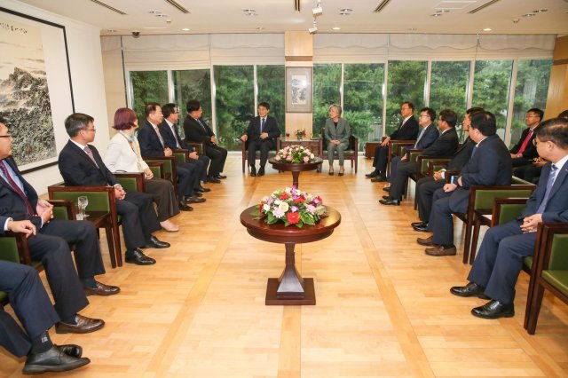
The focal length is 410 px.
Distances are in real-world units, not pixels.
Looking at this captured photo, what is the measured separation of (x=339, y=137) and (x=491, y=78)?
16.9ft

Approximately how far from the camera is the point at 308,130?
394 inches

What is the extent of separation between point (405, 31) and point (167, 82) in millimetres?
5996

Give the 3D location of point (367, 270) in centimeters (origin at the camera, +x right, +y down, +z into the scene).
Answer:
(80, 77, 391)

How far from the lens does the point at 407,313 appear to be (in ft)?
10.3

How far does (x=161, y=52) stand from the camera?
10266mm

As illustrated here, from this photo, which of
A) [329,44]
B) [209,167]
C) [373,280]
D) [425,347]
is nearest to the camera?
[425,347]

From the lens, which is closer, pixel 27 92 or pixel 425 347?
pixel 425 347

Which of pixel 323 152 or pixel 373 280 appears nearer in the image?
pixel 373 280

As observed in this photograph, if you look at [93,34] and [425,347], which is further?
[93,34]

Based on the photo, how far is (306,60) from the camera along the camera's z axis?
9.68 m

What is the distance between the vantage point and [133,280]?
12.2 feet

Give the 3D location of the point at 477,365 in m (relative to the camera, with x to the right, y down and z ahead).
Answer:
(1.19, 1.08, 2.52)

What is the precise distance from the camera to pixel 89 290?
3.42m

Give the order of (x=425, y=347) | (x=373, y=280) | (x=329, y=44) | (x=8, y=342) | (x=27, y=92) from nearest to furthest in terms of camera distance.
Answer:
(x=8, y=342)
(x=425, y=347)
(x=373, y=280)
(x=27, y=92)
(x=329, y=44)

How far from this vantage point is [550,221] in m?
2.87

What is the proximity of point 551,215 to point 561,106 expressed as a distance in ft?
27.9

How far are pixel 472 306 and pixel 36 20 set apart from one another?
7.30m

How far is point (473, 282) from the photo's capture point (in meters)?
3.31

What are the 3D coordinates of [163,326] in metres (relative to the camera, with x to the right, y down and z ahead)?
(-0.87, 1.00, 2.97)

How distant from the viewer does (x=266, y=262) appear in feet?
13.5

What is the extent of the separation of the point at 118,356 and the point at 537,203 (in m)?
3.20

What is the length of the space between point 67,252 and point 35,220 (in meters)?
0.41
